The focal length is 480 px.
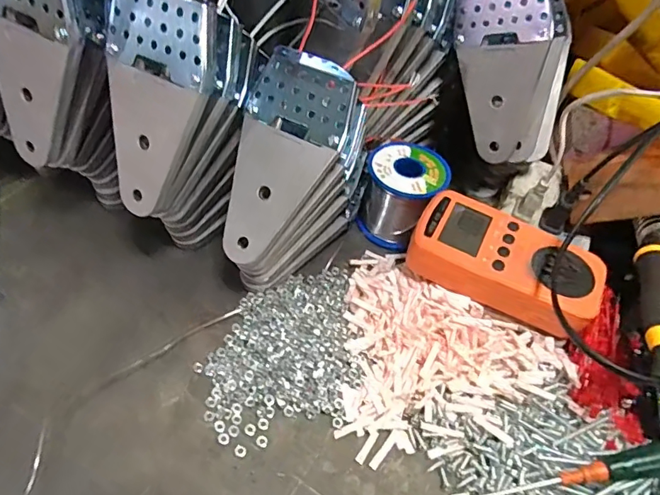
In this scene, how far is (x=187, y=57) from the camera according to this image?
0.861 feet

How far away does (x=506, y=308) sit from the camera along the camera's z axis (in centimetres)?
33.4

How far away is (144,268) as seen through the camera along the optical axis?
367 millimetres

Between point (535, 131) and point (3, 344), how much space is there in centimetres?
43.1

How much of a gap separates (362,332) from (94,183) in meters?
0.244

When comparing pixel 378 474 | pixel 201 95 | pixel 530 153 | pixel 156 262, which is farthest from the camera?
pixel 530 153

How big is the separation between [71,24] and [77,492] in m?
0.268

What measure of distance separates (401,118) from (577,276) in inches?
7.70

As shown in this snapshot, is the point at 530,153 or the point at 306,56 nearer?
the point at 306,56

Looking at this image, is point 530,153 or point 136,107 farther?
point 530,153

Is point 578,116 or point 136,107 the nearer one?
point 136,107

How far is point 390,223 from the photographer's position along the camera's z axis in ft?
1.344

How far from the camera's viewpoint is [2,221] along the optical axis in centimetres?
37.9

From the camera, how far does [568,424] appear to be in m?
0.315

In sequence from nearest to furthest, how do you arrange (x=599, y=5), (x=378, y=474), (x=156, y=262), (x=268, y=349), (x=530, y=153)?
(x=378, y=474)
(x=268, y=349)
(x=156, y=262)
(x=530, y=153)
(x=599, y=5)

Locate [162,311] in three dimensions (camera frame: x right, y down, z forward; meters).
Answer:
(-0.124, 0.047, 0.348)

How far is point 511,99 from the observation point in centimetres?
37.9

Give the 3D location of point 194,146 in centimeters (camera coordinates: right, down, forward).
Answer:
(-8.7, -6.5, 30.6)

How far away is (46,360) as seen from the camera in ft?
1.026

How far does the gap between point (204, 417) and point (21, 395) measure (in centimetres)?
11.6

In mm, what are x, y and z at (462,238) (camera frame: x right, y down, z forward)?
(93, -6, 341)

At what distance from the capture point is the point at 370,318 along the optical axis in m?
0.349

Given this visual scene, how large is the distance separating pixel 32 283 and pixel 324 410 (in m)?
0.232
